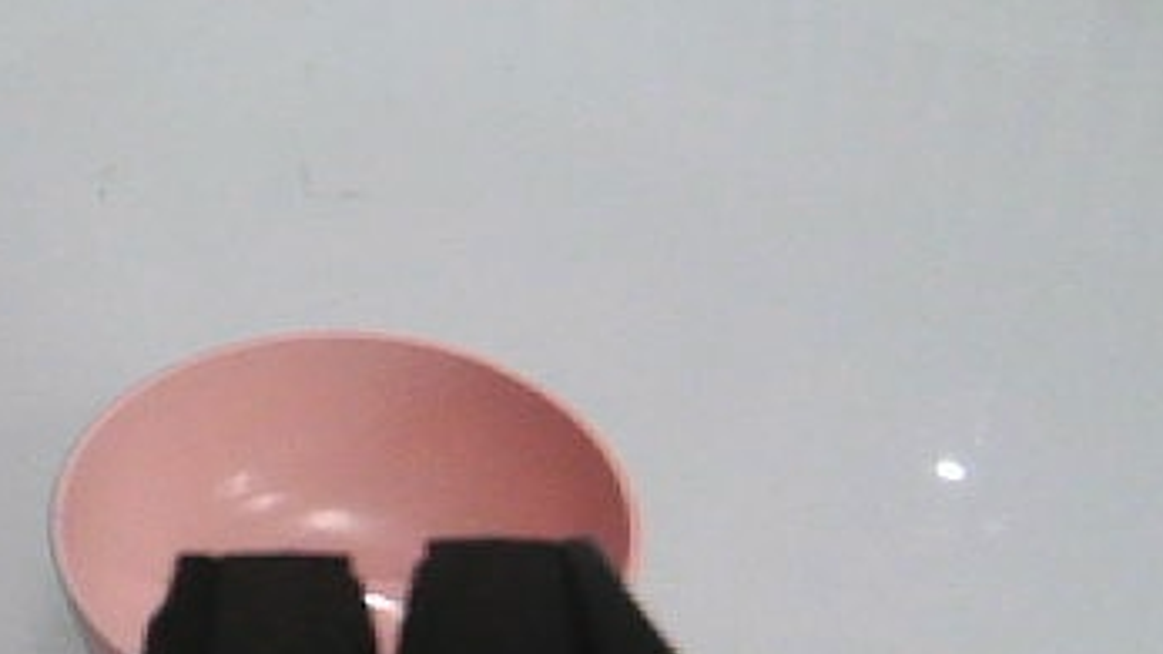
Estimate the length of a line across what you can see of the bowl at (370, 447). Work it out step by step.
Actual span ≈ 13.3 cm
Edge pixels: (54, 508), (627, 494)
Span in pixels = √((627 - 54)² + (508 - 494)²) = 573 px
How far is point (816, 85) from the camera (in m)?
0.71
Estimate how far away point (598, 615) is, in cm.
10.3
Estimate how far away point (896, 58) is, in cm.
73.6
